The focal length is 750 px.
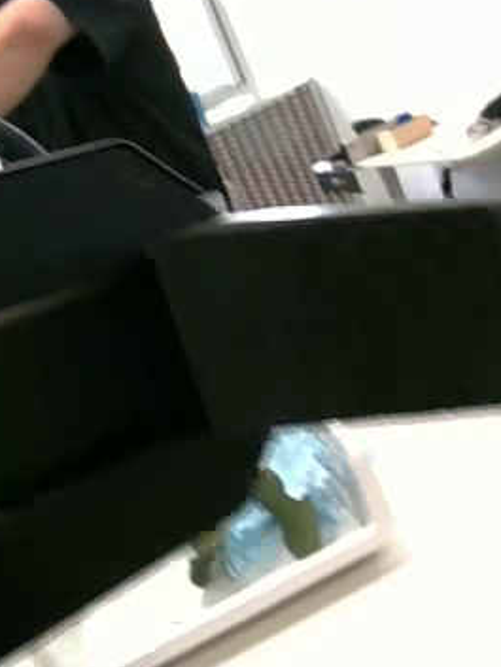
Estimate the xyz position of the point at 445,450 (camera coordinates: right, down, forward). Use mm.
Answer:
(224, 136, 853)

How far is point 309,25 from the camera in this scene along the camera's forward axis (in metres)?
4.309

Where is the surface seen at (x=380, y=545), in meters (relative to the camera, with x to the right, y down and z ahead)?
(0.125, 0.204, 0.705)

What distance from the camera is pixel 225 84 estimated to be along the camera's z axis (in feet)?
14.903

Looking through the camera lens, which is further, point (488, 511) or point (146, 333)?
point (488, 511)

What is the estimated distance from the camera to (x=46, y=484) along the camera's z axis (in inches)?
4.06

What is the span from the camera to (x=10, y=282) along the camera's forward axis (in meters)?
0.103

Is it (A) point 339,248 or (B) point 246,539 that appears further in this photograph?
(B) point 246,539

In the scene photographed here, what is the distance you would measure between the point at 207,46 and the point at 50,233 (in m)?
4.674

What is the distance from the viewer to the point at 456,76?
3.313 meters

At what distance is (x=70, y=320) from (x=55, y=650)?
664 mm

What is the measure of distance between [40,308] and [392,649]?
591 mm

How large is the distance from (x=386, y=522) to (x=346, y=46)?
375.7 centimetres

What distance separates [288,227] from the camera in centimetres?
10.0

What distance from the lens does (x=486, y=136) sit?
256.8cm

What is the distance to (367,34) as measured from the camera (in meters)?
3.785

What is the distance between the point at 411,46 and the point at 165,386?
370.5cm

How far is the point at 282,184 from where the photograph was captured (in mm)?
4685

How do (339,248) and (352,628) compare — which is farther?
(352,628)

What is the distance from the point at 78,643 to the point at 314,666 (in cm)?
26.4

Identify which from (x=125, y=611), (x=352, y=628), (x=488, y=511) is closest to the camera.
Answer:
(x=352, y=628)

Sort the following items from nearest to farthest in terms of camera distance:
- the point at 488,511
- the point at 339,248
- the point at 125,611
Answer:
1. the point at 339,248
2. the point at 488,511
3. the point at 125,611

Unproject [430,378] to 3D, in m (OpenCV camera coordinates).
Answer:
(0.023, 0.006, 0.096)
